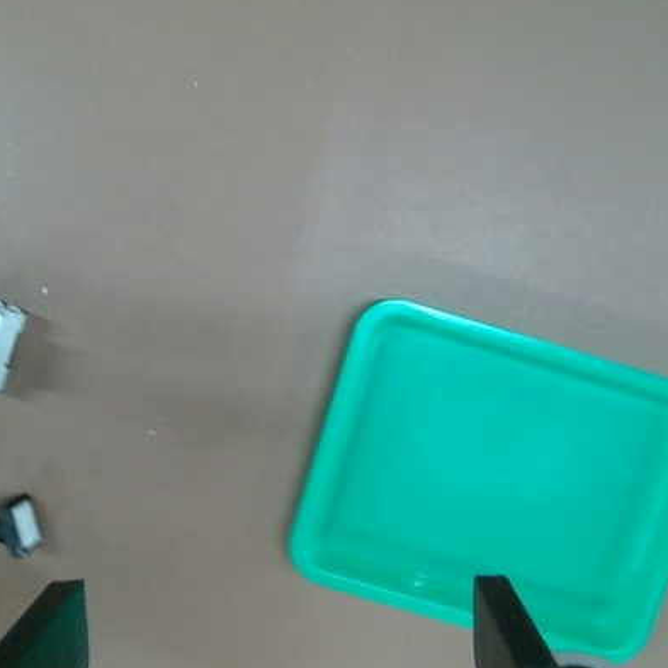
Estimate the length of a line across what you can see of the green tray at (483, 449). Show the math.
Physical size ≈ 26.1 cm
Edges: (465, 624), (549, 344)
Size in pixels = sqrt((549 - 465)^2 + (624 - 344)^2) = 292 px
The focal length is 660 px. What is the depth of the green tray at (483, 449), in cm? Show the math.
Distance from the camera = focal length * physical size / size in pixels = 660 * 26.1 / 292 = 59.0 cm
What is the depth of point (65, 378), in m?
0.594
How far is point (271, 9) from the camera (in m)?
0.553
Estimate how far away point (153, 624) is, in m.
0.620
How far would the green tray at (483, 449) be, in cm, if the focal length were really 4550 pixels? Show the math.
Distance from the camera = focal length * physical size / size in pixels = 4550 * 26.1 / 292 = 406.7 cm
